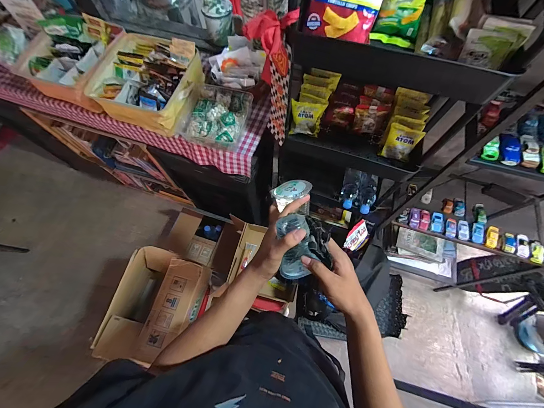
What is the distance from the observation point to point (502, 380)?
129.6cm

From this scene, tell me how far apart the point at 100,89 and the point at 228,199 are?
0.67 meters

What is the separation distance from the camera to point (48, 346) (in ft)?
4.34

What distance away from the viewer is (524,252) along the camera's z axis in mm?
850

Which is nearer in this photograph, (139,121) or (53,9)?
(139,121)

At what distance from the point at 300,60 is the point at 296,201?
0.62 metres

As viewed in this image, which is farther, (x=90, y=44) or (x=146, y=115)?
(x=90, y=44)

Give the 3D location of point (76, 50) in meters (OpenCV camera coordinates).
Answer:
(-0.671, -0.525, 0.798)

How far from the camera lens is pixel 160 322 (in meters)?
0.77

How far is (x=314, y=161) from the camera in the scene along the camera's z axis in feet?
3.28

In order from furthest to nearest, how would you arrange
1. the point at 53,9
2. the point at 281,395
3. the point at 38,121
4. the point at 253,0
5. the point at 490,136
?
the point at 38,121
the point at 53,9
the point at 253,0
the point at 490,136
the point at 281,395

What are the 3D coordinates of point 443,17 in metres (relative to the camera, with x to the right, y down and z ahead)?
(0.336, -0.366, 0.456)

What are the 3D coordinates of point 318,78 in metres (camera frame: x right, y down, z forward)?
(0.147, -0.397, 0.738)

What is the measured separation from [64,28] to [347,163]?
114.0 cm

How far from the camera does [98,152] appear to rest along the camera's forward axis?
3.925 feet

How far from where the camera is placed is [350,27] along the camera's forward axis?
463 mm

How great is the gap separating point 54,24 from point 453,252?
1.98 m

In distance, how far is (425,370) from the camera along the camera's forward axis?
129.4 centimetres

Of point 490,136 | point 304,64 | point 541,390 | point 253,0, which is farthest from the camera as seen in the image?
point 541,390

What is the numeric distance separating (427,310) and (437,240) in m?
0.48

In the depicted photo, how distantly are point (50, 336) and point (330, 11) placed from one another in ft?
6.47

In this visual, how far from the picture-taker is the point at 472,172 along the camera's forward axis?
0.97 meters

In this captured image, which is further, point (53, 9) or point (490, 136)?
point (53, 9)
